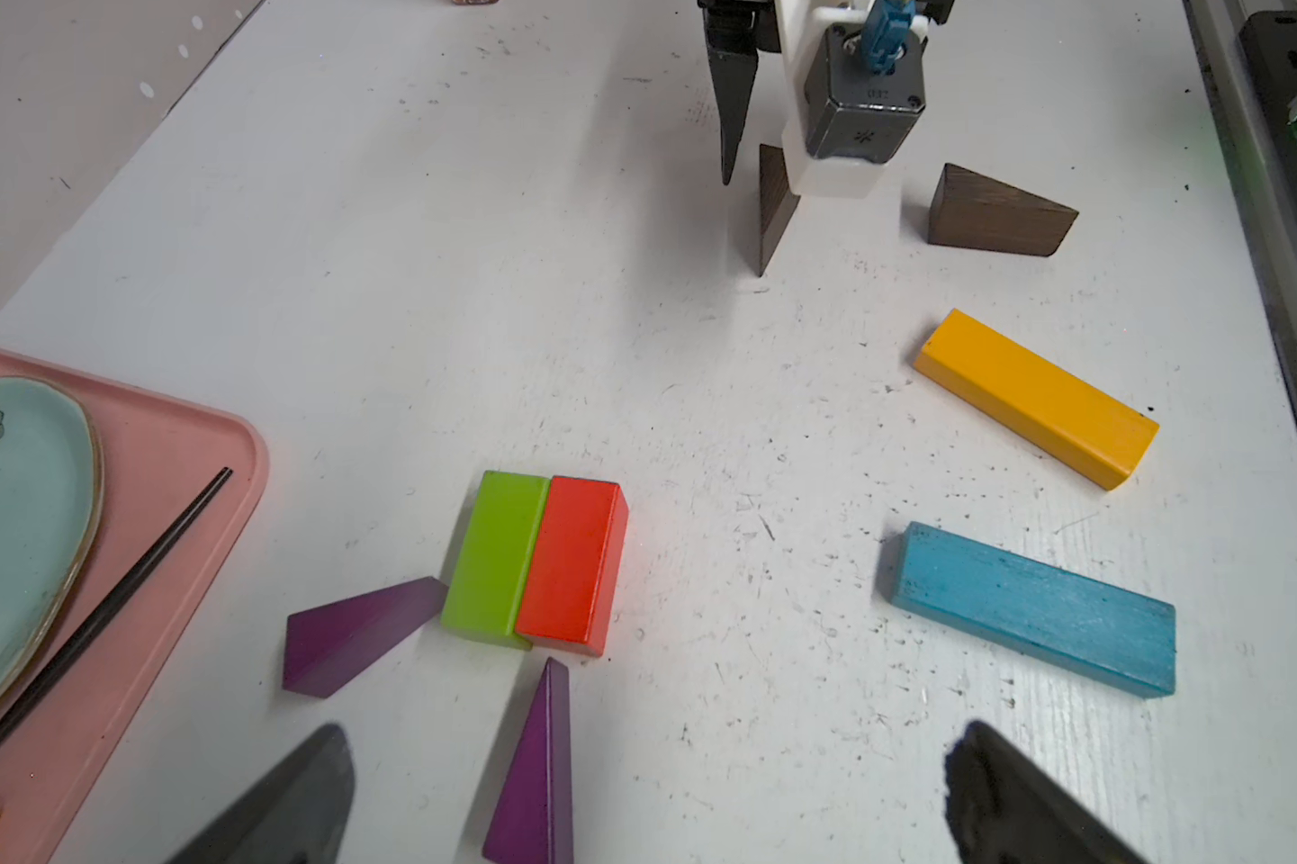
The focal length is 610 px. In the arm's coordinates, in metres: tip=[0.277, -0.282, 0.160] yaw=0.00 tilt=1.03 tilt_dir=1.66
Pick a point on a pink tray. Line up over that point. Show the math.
Pink tray: at (164, 472)
Spot straight below the gripper: (709, 779)
Error right in the image ≈ -0.269 m
Error up in the image ≈ 0.129 m
Image right, in the arm's axes = (cos(yaw), sin(yaw)) = (cos(0.00), sin(0.00)) = (1.000, 0.000)
Image up, in the arm's axes = (-sin(yaw), cos(yaw)) = (0.000, 1.000)
Move = error right * image right + error up * image up = -0.269 * (1.000, 0.000) + 0.129 * (0.000, 1.000) = (-0.269, 0.129) m
Target = tip + move = (0.277, -0.282) + (-0.269, 0.129) = (0.008, -0.153) m
Distance to move = sqrt((-0.269)^2 + 0.129^2) = 0.298 m
Lined up already (within 0.02 m)? 0.298 >= 0.02, so no
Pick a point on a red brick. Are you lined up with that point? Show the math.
Red brick: at (569, 566)
Spot straight below the gripper: (709, 779)
Error right in the image ≈ -0.048 m
Error up in the image ≈ 0.066 m
Image right, in the arm's axes = (cos(yaw), sin(yaw)) = (cos(0.00), sin(0.00)) = (1.000, 0.000)
Image up, in the arm's axes = (-sin(yaw), cos(yaw)) = (0.000, 1.000)
Move = error right * image right + error up * image up = -0.048 * (1.000, 0.000) + 0.066 * (0.000, 1.000) = (-0.048, 0.066) m
Target = tip + move = (0.277, -0.282) + (-0.048, 0.066) = (0.229, -0.216) m
Distance to move = sqrt((-0.048)^2 + 0.066^2) = 0.082 m
Lined up (within 0.02 m)? 0.082 >= 0.02, so no
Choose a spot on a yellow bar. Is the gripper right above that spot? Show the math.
Yellow bar: at (1038, 399)
Spot straight below the gripper: (709, 779)
Error right in the image ≈ 0.147 m
Error up in the image ≈ 0.129 m
Image right, in the arm's axes = (cos(yaw), sin(yaw)) = (cos(0.00), sin(0.00)) = (1.000, 0.000)
Image up, in the arm's axes = (-sin(yaw), cos(yaw)) = (0.000, 1.000)
Move = error right * image right + error up * image up = 0.147 * (1.000, 0.000) + 0.129 * (0.000, 1.000) = (0.147, 0.129) m
Target = tip + move = (0.277, -0.282) + (0.147, 0.129) = (0.424, -0.153) m
Distance to move = sqrt(0.147^2 + 0.129^2) = 0.196 m
Lined up (within 0.02 m)? 0.196 >= 0.02, so no
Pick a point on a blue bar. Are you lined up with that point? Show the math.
Blue bar: at (1030, 609)
Spot straight below the gripper: (709, 779)
Error right in the image ≈ 0.119 m
Error up in the image ≈ 0.049 m
Image right, in the arm's axes = (cos(yaw), sin(yaw)) = (cos(0.00), sin(0.00)) = (1.000, 0.000)
Image up, in the arm's axes = (-sin(yaw), cos(yaw)) = (0.000, 1.000)
Move = error right * image right + error up * image up = 0.119 * (1.000, 0.000) + 0.049 * (0.000, 1.000) = (0.119, 0.049) m
Target = tip + move = (0.277, -0.282) + (0.119, 0.049) = (0.396, -0.233) m
Distance to move = sqrt(0.119^2 + 0.049^2) = 0.129 m
Lined up (within 0.02 m)? 0.129 >= 0.02, so no
